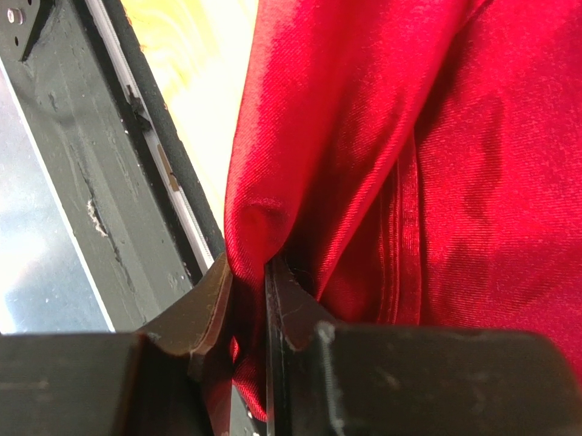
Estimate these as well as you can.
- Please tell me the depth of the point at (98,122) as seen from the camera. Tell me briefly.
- Close to 22.6 cm.
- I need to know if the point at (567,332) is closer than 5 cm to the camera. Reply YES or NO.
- NO.
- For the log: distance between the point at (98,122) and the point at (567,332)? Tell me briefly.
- Around 24.0 cm, point to point.
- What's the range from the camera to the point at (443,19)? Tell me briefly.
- The camera is 10.4 cm from the point at (443,19).
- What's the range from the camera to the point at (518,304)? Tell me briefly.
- Somewhere near 12.1 cm.
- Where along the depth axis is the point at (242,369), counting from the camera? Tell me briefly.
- 12.0 cm.
